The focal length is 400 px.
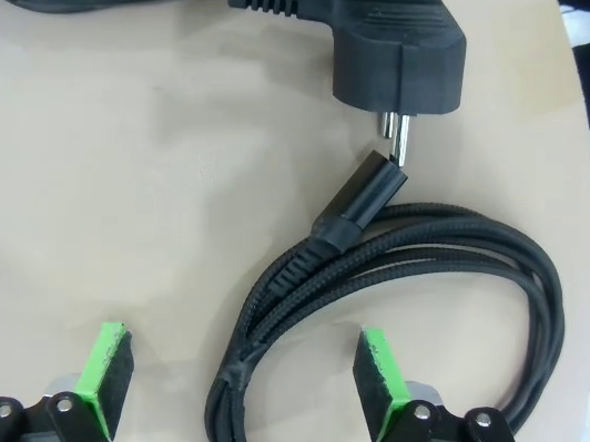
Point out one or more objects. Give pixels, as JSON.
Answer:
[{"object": "braided cable", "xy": [421, 268]}]

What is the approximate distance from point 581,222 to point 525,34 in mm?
86

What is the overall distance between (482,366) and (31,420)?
0.176 meters

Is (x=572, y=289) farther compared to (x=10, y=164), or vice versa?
(x=572, y=289)

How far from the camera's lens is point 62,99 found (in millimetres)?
111

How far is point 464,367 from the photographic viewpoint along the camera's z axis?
0.162 metres

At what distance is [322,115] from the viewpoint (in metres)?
0.124

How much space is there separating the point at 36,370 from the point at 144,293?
0.222ft

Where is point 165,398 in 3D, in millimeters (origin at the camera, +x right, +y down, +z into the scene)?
(-52, 72, 147)

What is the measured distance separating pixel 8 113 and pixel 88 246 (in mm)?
55

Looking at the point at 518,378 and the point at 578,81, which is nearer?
the point at 578,81

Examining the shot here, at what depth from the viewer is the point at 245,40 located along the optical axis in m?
0.114

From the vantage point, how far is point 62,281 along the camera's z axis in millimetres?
128

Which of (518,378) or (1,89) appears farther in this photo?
(518,378)

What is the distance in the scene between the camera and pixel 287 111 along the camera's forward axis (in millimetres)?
122

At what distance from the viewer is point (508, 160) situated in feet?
0.448

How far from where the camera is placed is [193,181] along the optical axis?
0.125m

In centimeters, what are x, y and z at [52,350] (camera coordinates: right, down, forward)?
(-9.6, 5.2, 13.5)
